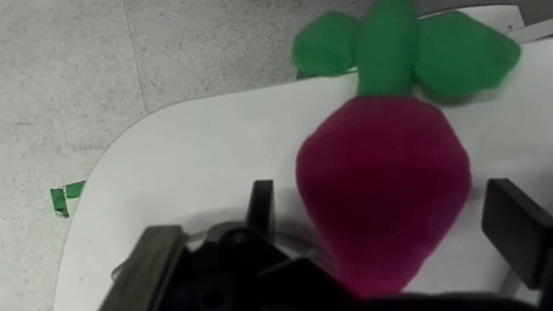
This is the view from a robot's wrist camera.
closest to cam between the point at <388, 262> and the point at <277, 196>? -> I'd say the point at <388, 262>.
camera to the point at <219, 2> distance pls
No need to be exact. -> Looks like 64cm.
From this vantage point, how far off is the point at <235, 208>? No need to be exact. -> It's roughly 19cm from the lens.
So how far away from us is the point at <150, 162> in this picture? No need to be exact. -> It's 20cm away.
